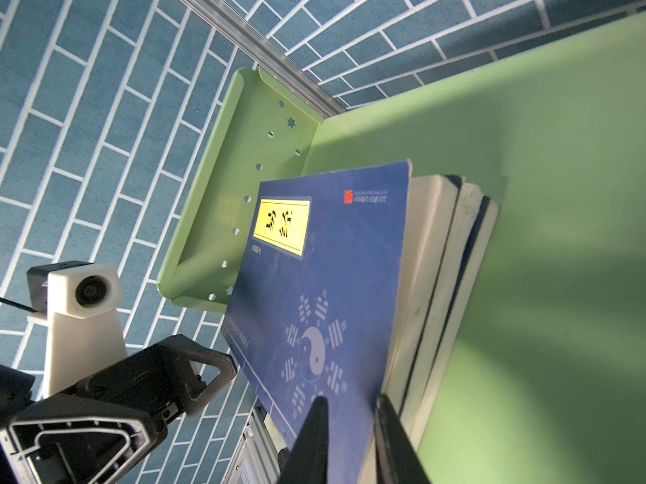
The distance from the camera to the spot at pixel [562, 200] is 97 mm.
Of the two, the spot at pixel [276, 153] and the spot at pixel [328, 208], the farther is the spot at pixel [276, 153].
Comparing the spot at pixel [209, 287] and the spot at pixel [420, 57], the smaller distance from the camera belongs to the spot at pixel [209, 287].
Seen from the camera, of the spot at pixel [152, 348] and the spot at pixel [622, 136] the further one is the spot at pixel [152, 348].
